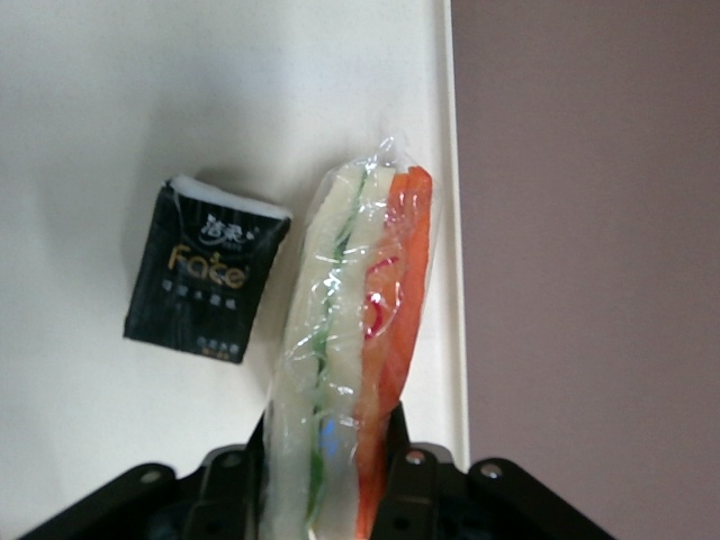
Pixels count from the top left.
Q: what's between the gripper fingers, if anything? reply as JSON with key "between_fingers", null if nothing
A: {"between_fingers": "wrapped sandwich"}
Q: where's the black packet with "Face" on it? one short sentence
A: It's on the white surface, to the left of the wrapped sandwich.
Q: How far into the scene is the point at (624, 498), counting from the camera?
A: The estimated depth of the point at (624, 498) from the camera is 30 centimetres.
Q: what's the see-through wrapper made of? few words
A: Clear thin plastic
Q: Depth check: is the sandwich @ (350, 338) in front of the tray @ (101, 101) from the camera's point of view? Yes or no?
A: yes
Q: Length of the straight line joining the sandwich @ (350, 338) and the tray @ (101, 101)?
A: A string stretched from the sandwich @ (350, 338) to the tray @ (101, 101) would measure 15 centimetres.
